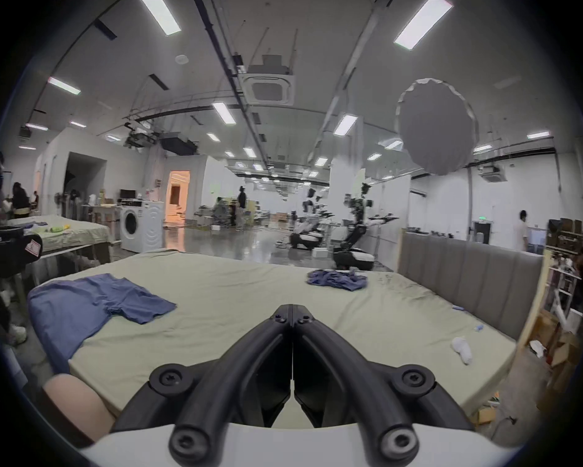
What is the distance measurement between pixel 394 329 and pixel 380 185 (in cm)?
377.7

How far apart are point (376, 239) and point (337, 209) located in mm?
2988

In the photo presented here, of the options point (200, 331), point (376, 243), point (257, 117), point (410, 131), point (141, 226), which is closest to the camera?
point (200, 331)

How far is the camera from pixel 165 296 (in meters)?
0.544

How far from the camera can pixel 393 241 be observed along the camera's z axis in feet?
9.666

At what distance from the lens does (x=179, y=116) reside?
19.281 feet

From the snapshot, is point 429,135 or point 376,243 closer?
point 429,135

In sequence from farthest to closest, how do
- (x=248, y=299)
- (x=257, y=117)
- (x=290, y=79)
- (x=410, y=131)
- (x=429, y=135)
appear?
(x=257, y=117), (x=290, y=79), (x=410, y=131), (x=429, y=135), (x=248, y=299)

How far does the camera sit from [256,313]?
56.9 cm

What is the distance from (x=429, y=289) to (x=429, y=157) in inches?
43.19

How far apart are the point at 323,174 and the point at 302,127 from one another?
2568 mm

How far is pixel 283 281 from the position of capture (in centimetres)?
92.2

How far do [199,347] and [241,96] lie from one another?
543.2 centimetres

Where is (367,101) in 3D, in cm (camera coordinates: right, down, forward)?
(270.6, -470.6, 474.8)

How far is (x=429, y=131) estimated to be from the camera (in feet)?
3.257

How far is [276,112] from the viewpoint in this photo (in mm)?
6357

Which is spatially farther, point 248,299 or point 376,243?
point 376,243

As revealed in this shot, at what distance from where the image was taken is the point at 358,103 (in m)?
5.015

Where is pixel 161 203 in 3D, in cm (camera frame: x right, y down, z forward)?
(-230.3, -53.5, 255.4)

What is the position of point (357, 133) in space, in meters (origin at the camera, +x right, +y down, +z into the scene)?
(2.639, -4.010, 6.022)

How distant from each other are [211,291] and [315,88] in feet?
21.422

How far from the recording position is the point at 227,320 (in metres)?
0.498

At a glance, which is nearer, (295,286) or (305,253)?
(295,286)
